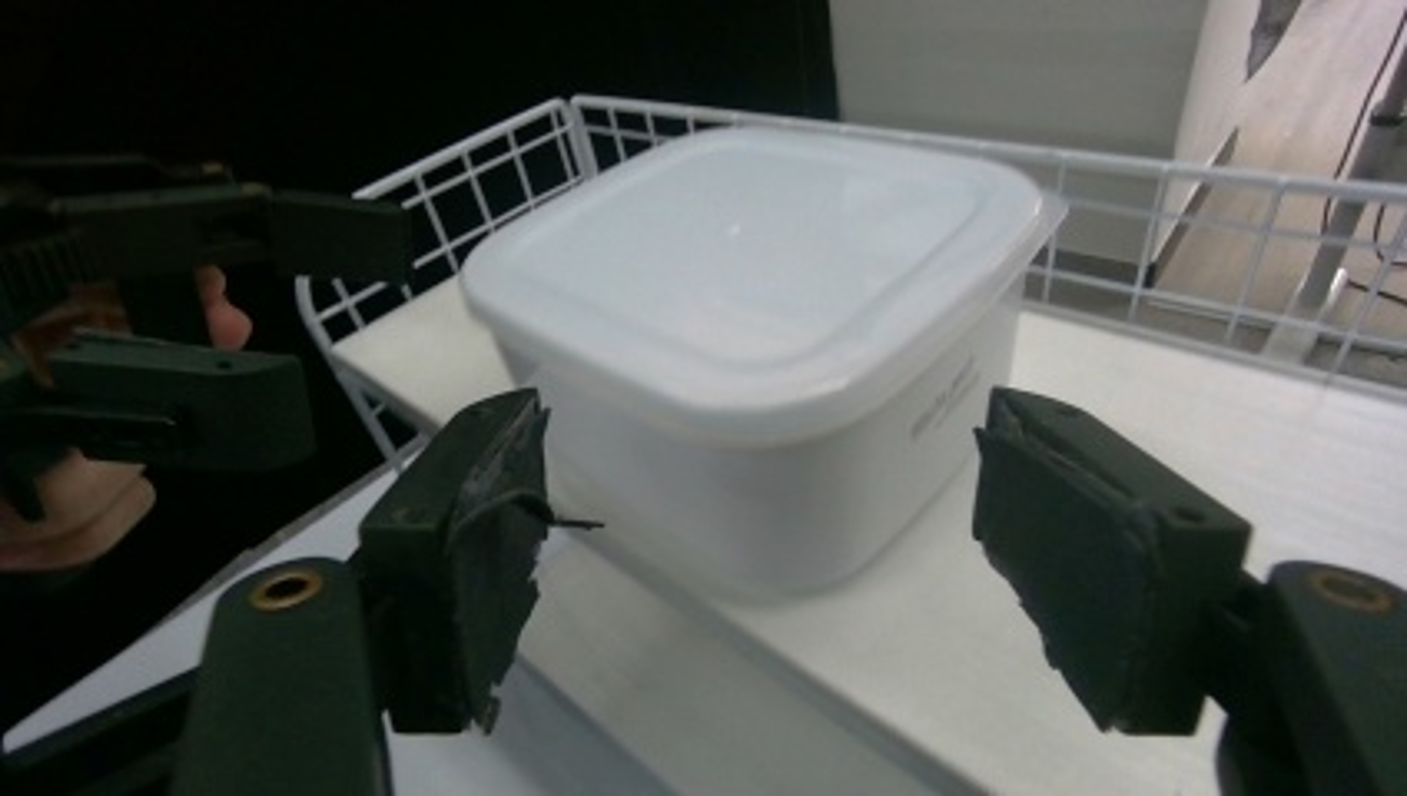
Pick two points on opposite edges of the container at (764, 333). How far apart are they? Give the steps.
True span ≈ 13.0 cm
Edge pixels: (651, 547), (803, 133)
Span in pixels = √((803 - 651)² + (547 - 133)²) = 441 px
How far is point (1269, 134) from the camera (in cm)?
184.4
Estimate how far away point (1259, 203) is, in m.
1.72
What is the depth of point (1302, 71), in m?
2.07
